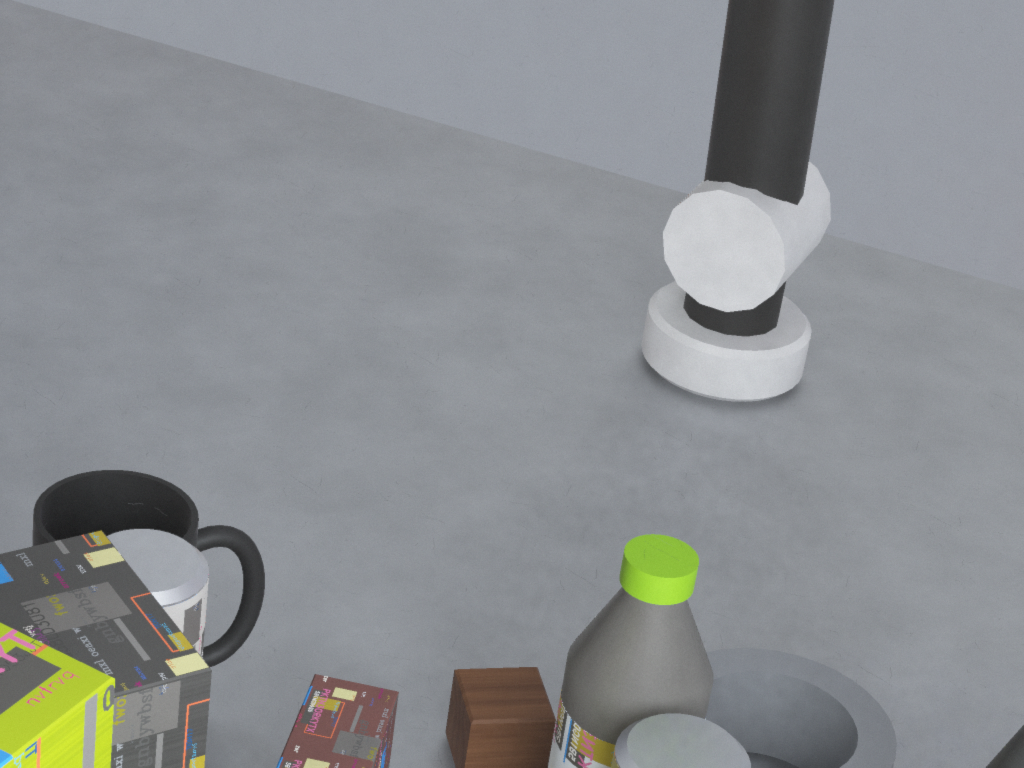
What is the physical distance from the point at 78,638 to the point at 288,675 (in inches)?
10.63

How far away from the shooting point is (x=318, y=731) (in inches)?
41.37

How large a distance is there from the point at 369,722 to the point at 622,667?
15.2 cm

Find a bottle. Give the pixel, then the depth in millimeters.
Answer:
(634, 656), 956 millimeters

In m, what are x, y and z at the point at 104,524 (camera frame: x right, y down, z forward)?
(-0.184, 0.063, 1.092)

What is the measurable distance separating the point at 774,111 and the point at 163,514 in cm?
45.9

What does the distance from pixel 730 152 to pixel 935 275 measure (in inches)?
11.28

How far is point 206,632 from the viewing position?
1176 millimetres

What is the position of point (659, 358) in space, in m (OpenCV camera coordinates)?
(0.088, -0.015, 1.439)

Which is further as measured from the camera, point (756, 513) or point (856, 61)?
point (856, 61)

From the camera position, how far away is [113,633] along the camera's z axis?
0.90m

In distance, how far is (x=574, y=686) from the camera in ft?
3.19

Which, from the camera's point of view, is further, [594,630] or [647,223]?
[647,223]

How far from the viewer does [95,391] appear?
1.35 m

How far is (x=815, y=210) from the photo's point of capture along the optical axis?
141.7 centimetres

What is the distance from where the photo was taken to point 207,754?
1098mm

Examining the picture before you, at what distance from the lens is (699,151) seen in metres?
3.63
